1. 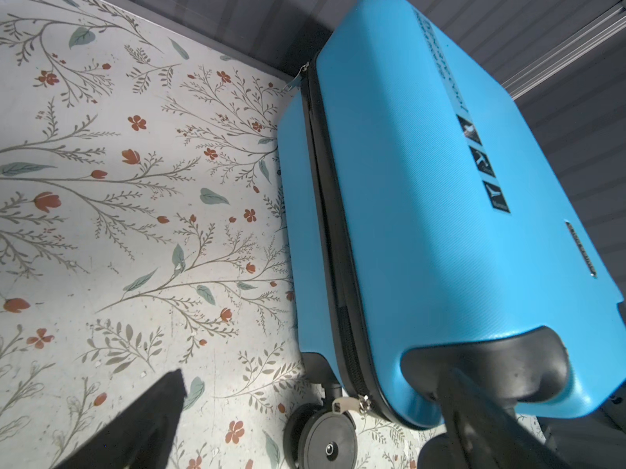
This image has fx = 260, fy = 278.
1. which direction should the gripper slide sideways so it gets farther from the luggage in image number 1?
Left
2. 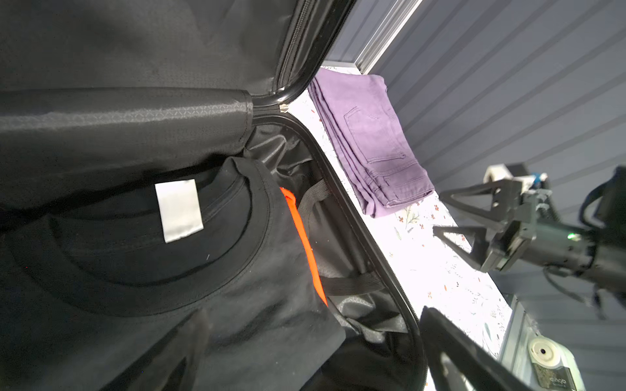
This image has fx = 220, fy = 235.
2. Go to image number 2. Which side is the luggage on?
Left
